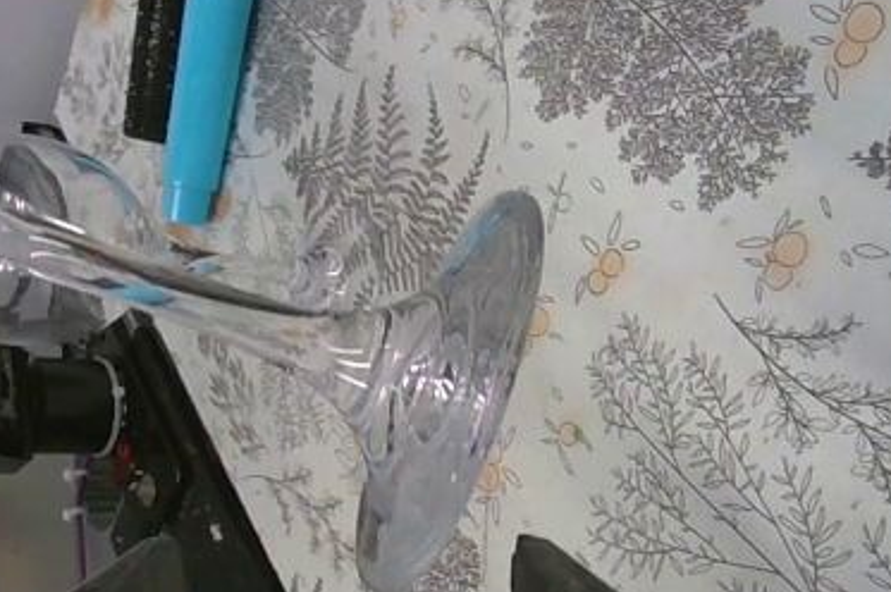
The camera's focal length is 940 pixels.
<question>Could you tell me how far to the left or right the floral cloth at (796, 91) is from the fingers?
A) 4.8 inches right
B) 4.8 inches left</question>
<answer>A) 4.8 inches right</answer>
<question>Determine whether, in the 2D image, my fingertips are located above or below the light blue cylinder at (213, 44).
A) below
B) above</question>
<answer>A) below</answer>
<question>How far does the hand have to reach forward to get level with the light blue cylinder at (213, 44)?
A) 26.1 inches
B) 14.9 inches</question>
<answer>B) 14.9 inches</answer>
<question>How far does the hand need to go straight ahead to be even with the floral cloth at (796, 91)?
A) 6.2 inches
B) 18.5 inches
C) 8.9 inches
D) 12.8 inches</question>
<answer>A) 6.2 inches</answer>
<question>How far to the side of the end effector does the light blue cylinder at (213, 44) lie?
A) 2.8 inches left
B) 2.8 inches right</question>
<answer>A) 2.8 inches left</answer>
